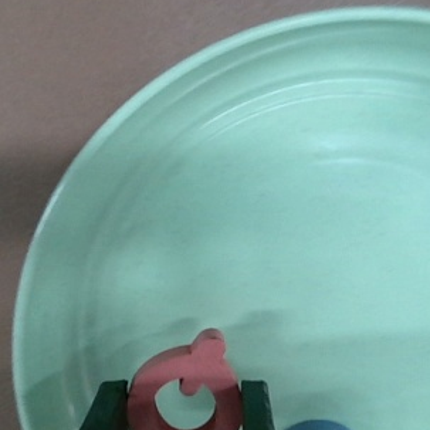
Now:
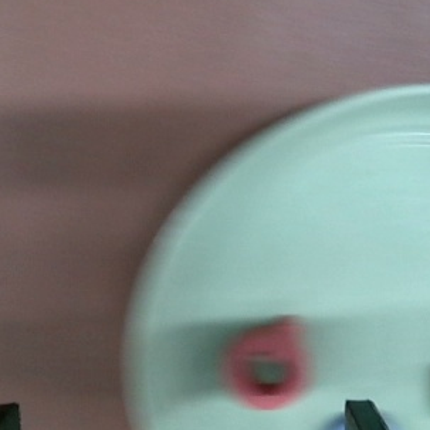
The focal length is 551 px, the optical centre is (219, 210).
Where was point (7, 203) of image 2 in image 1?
out of view
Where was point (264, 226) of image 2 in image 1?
[178, 209]
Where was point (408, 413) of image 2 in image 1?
[374, 421]
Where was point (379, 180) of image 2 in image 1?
[305, 143]
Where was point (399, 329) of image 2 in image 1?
[351, 320]
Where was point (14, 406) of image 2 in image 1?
on the gripper
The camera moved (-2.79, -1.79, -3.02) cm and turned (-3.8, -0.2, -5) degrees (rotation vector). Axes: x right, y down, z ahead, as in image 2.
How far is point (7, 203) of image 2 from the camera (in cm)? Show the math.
Match in image 1: out of view, so can't triangulate
Depth ≈ 20.7 cm
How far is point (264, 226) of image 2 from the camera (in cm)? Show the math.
Match in image 1: (178, 209)
Lens distortion: small
Without the rotation = (178, 209) rotated by (3.8, 0.2, 5) degrees = (182, 169)
Shift in x = 182 - 264 = -82 px
Pixels from centre = 182 - 219 = -37 px
Depth = (focal length * move right - pixels from centre * move ahead) / shift = (551 * (-2.79) - (-37) * (-3.02)) / (-82) = (-1537.29 - 111.74) / (-82) = -1649.03 / (-82) = 20.1 cm
